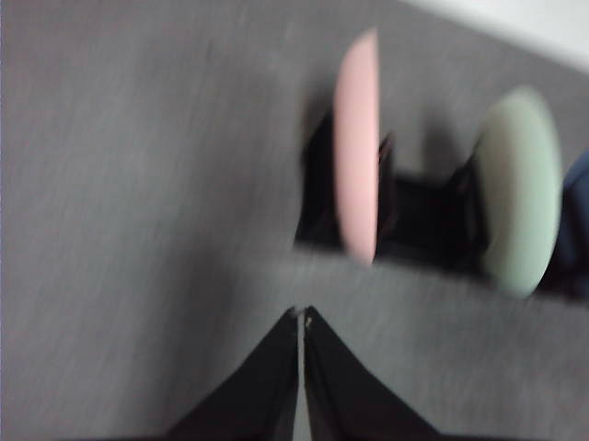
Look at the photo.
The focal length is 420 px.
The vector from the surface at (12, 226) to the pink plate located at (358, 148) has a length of 281 mm.
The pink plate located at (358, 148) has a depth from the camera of 283 mm.
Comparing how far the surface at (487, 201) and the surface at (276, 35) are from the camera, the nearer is the surface at (487, 201).
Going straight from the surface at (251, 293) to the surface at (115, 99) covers 235 mm.
